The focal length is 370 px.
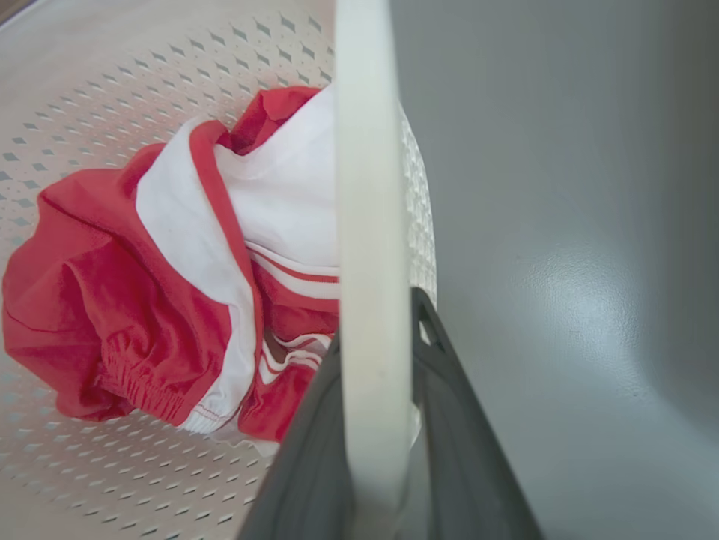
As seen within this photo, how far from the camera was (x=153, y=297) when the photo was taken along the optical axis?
8.14 inches

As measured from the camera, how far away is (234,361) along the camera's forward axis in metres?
0.200

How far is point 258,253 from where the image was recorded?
0.203m

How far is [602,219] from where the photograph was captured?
203 millimetres

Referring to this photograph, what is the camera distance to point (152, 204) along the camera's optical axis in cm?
18.8

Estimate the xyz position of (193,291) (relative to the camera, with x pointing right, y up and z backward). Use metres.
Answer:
(-0.089, -0.011, -0.201)

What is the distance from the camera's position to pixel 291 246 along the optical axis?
19.4 centimetres

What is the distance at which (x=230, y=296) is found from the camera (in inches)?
7.80

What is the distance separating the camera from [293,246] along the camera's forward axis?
0.194 m

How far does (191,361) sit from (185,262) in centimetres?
5.3

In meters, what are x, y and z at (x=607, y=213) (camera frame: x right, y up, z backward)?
(0.144, 0.033, -0.202)

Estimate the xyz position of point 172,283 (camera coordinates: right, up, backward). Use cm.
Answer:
(-10.0, -0.7, -20.1)

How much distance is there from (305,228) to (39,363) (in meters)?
0.164

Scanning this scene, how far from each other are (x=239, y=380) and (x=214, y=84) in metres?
0.161

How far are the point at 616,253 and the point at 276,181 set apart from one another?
0.195 meters

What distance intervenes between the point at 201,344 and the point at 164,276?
42 millimetres

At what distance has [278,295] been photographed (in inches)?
8.07
